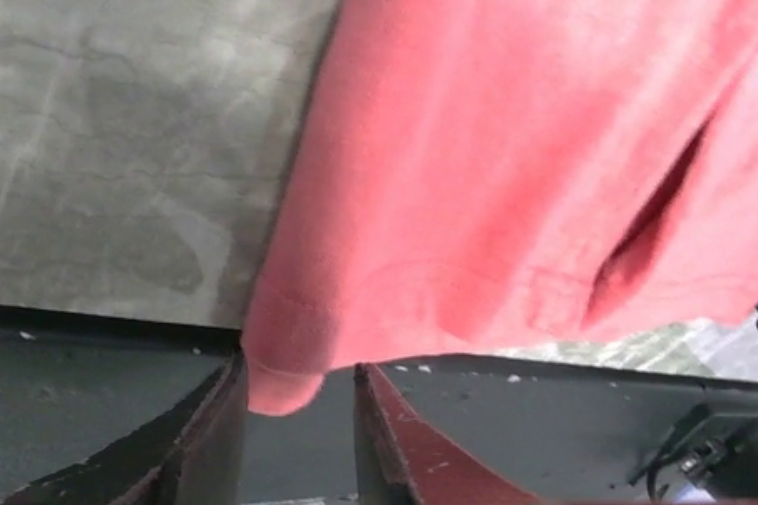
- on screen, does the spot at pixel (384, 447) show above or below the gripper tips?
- The spot at pixel (384, 447) appears below the gripper tips in the picture.
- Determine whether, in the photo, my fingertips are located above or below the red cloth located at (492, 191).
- In the photo, the fingertips are below the red cloth located at (492, 191).
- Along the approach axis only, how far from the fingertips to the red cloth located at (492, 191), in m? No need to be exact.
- It's 0.05 metres.
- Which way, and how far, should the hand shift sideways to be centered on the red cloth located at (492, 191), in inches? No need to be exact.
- 2 inches to the right or so.
